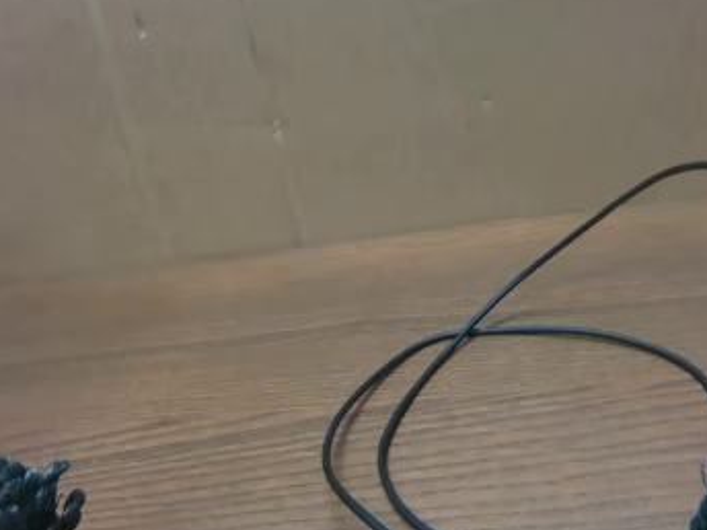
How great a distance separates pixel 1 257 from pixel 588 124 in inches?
24.15

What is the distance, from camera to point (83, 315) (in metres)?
0.63

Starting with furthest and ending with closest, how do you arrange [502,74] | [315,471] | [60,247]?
[60,247] → [502,74] → [315,471]

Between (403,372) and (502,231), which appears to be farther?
(502,231)

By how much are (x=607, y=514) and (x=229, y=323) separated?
335 millimetres

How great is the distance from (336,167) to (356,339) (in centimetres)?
20.2

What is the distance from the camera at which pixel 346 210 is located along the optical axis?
64.7cm

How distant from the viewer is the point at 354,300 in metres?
0.55

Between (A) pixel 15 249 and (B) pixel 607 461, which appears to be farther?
(A) pixel 15 249

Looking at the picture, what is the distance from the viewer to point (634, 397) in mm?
375

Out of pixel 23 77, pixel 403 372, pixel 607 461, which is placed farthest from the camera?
pixel 23 77

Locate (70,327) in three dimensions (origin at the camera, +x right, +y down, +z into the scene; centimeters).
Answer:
(-25.3, 5.6, 61.1)

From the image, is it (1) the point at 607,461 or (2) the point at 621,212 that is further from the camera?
(2) the point at 621,212

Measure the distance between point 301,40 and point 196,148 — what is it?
147 mm

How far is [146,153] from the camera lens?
65.0 centimetres

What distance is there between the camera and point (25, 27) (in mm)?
615

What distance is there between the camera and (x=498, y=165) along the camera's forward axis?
60.6 cm

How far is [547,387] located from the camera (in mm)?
400

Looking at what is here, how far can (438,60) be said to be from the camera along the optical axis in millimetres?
575

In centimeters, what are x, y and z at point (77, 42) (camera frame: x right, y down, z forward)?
(-25.1, -20.4, 61.4)

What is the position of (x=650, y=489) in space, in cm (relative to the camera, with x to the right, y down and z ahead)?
(14.4, 10.9, 31.7)

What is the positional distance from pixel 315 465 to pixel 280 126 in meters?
0.34

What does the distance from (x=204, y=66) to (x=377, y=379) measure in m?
0.34
